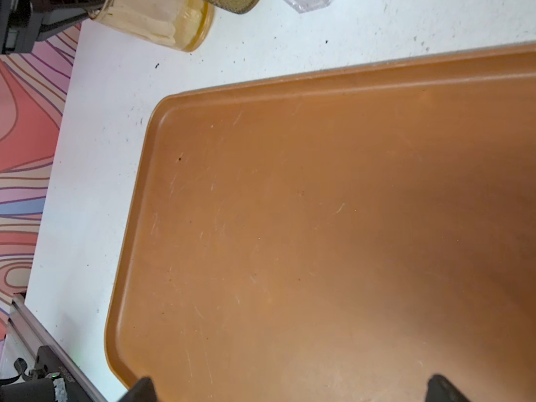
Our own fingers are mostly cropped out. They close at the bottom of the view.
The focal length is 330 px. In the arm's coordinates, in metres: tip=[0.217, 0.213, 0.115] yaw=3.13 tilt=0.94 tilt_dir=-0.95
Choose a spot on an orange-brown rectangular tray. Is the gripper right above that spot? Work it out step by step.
Orange-brown rectangular tray: pixel (387, 224)
Spot straight below the gripper: (401, 349)
Offset right in the picture ≈ -0.002 m
Offset up in the picture ≈ 0.062 m
Picture right, in the arm's axes = (cos(yaw), sin(yaw)) = (cos(3.13), sin(3.13)) = (-1.000, 0.012)
Picture up, in the arm's axes = (-sin(yaw), cos(yaw)) = (-0.012, -1.000)
Move = offset right · picture right + offset up · picture up = -0.002 · (-1.000, 0.012) + 0.062 · (-0.012, -1.000) = (0.001, -0.062) m
Target = tip + move = (0.217, 0.213) + (0.001, -0.062) = (0.218, 0.151) m
Length of the move = √(0.001² + (-0.062)²) = 0.062 m
Lined up (within 0.02 m)? 0.062 ≥ 0.02, so no
